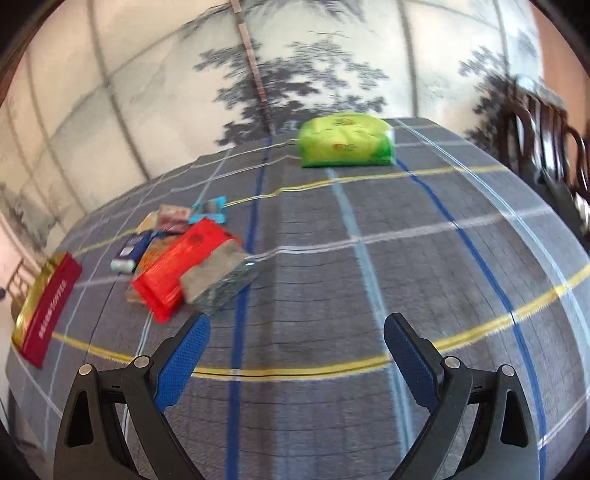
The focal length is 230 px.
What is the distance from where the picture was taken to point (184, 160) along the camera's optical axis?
2.195 ft

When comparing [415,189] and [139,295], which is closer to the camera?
[139,295]

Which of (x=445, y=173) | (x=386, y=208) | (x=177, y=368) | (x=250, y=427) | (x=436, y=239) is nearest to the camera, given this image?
(x=177, y=368)

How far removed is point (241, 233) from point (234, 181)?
0.151 meters

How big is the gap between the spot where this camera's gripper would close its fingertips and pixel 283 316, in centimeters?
3.5

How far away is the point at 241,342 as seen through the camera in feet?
0.501

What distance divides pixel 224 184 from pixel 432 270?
1.070ft

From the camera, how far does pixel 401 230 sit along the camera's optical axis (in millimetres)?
196

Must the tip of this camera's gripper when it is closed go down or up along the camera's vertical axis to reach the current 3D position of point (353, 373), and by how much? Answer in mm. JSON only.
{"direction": "down", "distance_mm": 39}

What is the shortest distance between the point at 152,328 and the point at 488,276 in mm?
304

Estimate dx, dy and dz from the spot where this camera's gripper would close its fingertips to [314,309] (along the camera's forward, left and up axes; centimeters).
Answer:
(3.1, -1.2, -0.7)

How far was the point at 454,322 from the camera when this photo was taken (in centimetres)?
12.4

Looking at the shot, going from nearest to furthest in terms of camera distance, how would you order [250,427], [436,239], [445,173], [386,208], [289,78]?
[250,427] → [436,239] → [386,208] → [445,173] → [289,78]

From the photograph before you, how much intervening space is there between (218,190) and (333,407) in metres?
0.337

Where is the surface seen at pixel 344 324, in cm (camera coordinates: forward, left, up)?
(14.7, -3.3, -5.1)

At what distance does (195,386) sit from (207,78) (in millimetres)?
715

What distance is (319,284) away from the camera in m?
0.175

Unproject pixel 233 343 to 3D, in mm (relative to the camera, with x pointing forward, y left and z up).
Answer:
(153, 46, -69)

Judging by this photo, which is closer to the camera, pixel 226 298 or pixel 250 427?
pixel 250 427

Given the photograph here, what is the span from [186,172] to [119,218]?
0.196 meters

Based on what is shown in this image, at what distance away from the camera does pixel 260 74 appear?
1.611 feet

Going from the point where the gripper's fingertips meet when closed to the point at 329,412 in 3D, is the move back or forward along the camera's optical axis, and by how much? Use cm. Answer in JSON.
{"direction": "back", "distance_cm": 2.2}

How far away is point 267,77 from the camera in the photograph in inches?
19.71

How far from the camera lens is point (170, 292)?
184mm

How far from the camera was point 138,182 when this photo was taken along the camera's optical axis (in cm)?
70.4

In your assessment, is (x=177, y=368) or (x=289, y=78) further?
(x=289, y=78)

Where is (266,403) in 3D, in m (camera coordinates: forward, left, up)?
(0.118, 0.018, -0.096)
